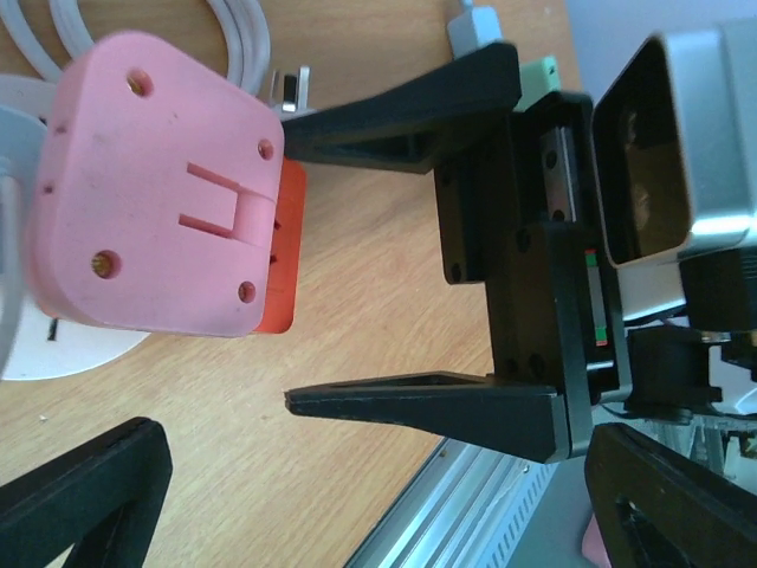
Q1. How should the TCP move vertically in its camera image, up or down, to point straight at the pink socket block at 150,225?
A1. up

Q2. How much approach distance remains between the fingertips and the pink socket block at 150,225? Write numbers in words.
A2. two centimetres

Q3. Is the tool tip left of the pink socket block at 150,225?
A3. no

